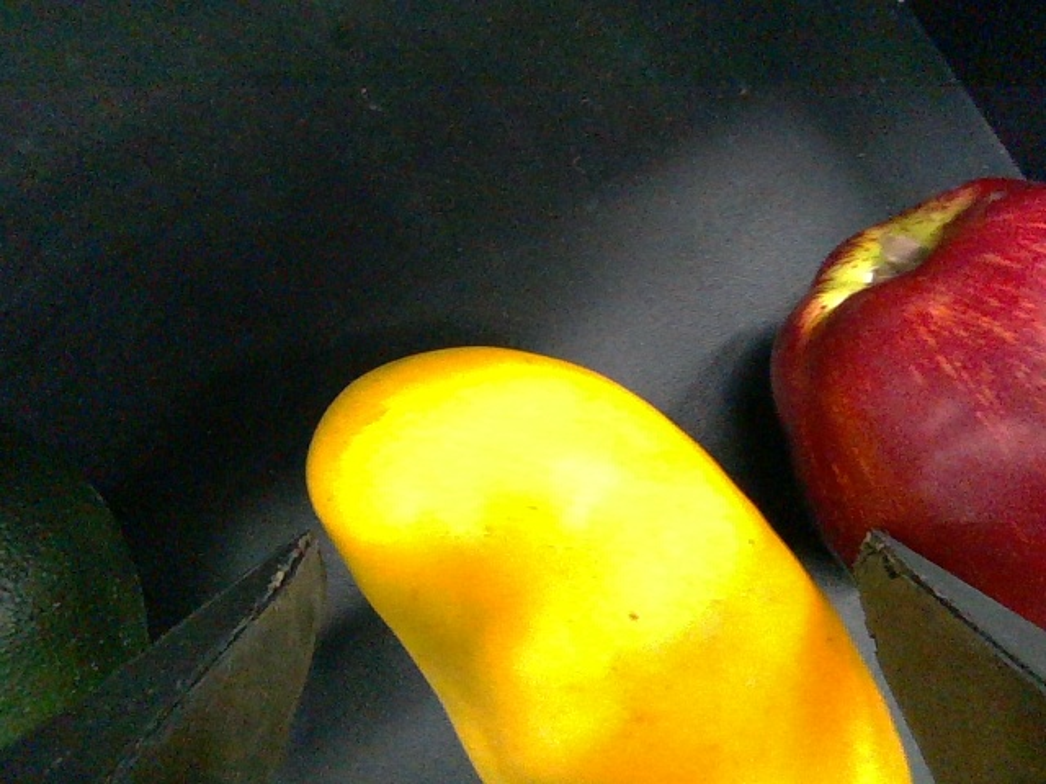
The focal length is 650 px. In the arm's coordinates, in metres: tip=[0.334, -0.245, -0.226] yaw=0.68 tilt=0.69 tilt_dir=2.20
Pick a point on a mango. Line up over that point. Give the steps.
Mango: at (572, 606)
Where the gripper would land: (574, 545)
Gap right in the picture ≈ -0.001 m
Gap up in the picture ≈ -0.009 m
Picture right, in the arm's axes = (cos(yaw), sin(yaw)) = (cos(0.68), sin(0.68)) = (0.778, 0.629)
Picture up, in the arm's axes = (-sin(yaw), cos(yaw)) = (-0.629, 0.778)
Move = gap right × picture right + gap up × picture up = -0.001 × (0.778, 0.629) + (-0.009) × (-0.629, 0.778) = (0.005, -0.008) m
Goal = tip + move = (0.334, -0.245) + (0.005, -0.008) = (0.339, -0.253) m
Distance to move = √(0.005² + (-0.008)²) = 0.009 m
Lined up to begin with (within 0.02 m)? 0.009 < 0.02, so yes
